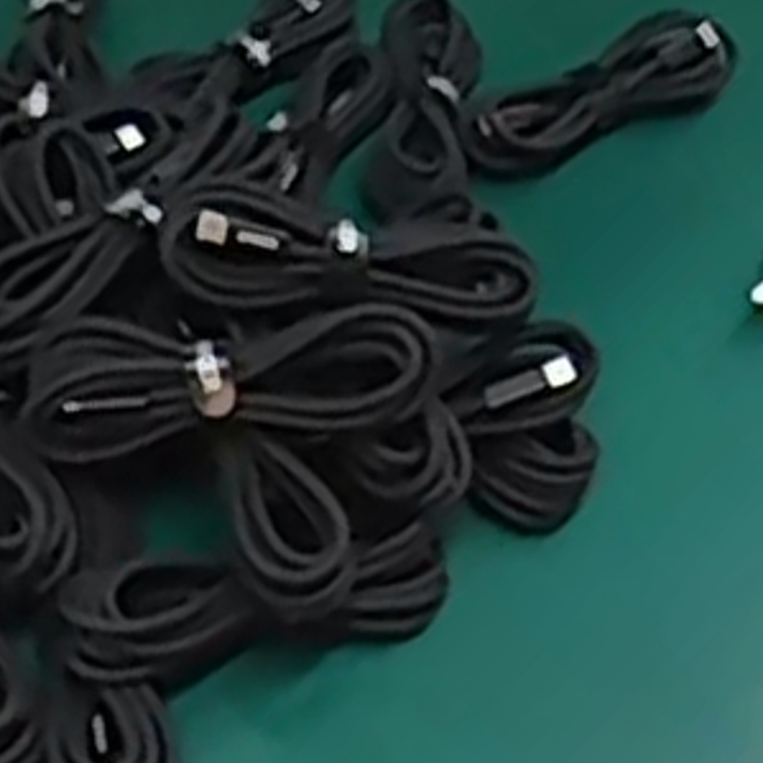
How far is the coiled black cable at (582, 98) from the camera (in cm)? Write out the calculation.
Endpoints: (464, 148), (732, 41)
Actual size ≈ 10.2 cm
Size in the image = √((732 - 464)² + (148 - 41)²) = 289 px
Focal length ≈ 1770 px
Distance = focal length · actual size / size in the image = 1770 · 10.2 / 289 = 62.5 cm
